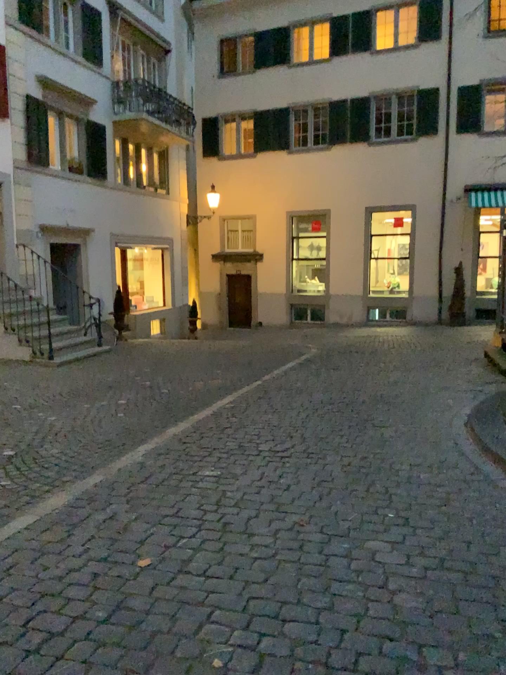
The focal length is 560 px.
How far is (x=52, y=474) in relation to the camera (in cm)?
414

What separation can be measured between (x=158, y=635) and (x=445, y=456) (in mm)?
2915

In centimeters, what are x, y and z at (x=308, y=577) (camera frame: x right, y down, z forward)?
(27, 117, 264)

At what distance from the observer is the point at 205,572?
2697mm

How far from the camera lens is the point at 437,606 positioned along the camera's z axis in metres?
2.40

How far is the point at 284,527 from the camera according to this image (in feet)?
10.5

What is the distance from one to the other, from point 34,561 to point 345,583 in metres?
1.55

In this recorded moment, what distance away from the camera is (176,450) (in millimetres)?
4746

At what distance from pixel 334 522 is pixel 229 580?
2.84 feet

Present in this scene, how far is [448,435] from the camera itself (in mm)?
4938

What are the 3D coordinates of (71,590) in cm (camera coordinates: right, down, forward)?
(-82, 119, 254)

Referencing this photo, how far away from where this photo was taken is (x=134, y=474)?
163 inches

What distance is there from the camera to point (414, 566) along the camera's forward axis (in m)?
2.72

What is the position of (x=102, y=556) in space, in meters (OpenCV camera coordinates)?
(-0.77, 1.16, 2.87)

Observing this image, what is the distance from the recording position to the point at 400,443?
15.7 feet
